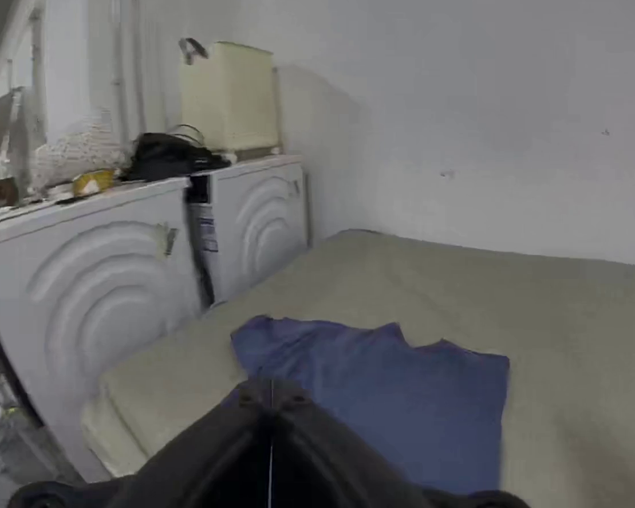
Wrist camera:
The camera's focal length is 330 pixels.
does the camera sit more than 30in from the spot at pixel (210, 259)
yes

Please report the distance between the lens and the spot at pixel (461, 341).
roughly 24.3in

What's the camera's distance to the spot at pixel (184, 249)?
roughly 33.0in

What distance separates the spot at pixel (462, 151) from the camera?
roughly 44.7in

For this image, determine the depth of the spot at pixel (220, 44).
roughly 39.9in

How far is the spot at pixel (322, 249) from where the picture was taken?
roughly 47.0in

